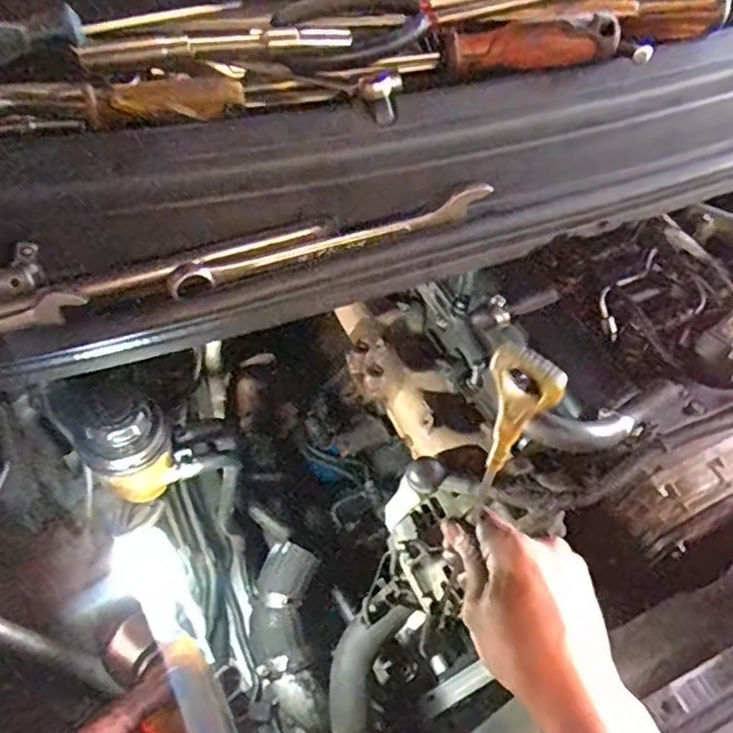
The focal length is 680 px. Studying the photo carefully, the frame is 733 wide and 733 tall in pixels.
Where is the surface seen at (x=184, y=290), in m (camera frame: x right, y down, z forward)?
(-0.103, -0.043, 0.382)

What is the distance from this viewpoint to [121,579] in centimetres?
78.2

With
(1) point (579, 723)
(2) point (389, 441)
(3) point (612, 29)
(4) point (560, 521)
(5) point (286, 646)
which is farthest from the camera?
(2) point (389, 441)

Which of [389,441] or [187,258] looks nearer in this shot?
[187,258]

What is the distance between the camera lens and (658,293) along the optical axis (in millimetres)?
721

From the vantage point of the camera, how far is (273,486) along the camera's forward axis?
95.0 cm

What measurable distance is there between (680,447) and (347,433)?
488 millimetres

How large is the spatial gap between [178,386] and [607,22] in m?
0.56

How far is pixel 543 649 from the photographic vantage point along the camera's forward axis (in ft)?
1.19

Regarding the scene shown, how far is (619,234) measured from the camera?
2.363 ft

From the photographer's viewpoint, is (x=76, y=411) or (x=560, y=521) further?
(x=76, y=411)

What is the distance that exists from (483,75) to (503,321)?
0.29 m

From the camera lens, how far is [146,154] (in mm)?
371

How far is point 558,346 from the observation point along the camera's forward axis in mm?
701

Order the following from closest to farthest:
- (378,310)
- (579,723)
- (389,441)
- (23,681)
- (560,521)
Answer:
(579,723)
(560,521)
(23,681)
(378,310)
(389,441)

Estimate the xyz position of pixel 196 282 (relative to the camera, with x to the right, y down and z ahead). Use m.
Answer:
(-0.096, -0.048, 0.383)

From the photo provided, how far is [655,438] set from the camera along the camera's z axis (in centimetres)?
57.1

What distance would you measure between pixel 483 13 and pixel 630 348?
39.5 centimetres

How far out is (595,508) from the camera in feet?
1.86

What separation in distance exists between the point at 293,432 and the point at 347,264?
0.58 meters

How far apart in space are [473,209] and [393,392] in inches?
15.77

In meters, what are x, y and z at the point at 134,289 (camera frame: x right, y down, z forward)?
(-0.130, -0.043, 0.377)

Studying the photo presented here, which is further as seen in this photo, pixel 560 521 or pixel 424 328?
pixel 424 328
